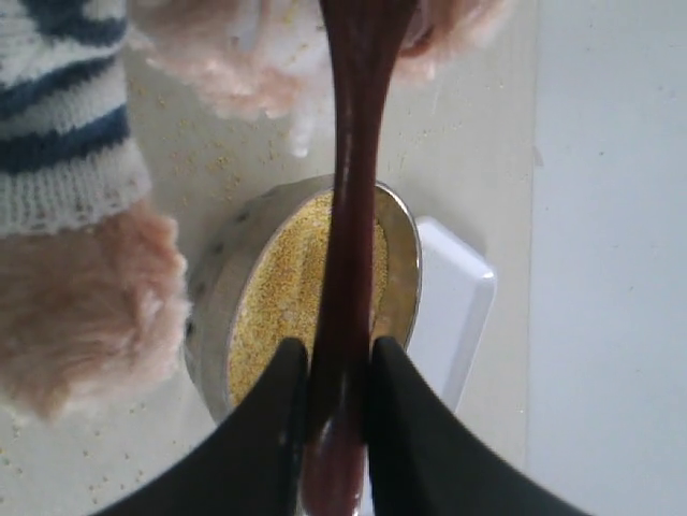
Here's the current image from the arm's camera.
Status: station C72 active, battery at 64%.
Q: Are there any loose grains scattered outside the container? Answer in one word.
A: Yes
Q: Which is farther out, the spot at (178, 59) or the spot at (657, 487)?
A: the spot at (657, 487)
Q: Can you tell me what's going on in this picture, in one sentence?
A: A black gripper holds a glossy dark reddish-brown utensil over a metal bowl of small yellow grains, with a white tray, fluffy pink material and a striped knit cuff nearby.
Q: Find the distance between the beige table @ (184, 161) and the camera. (Unit: cm)
A: 24.3 cm
Q: Which sits closer to the camera, the spot at (517, 278) or the spot at (286, 460), in this frame?
A: the spot at (286, 460)
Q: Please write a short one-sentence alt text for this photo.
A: A gripper holds a dark brown utensil above a metal bowl of yellow grains.
Q: Is the wooden spoon @ (354, 194) more remote from the camera than the spot at (121, 407)? Answer yes or no.
A: no
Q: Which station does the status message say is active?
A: Station C72
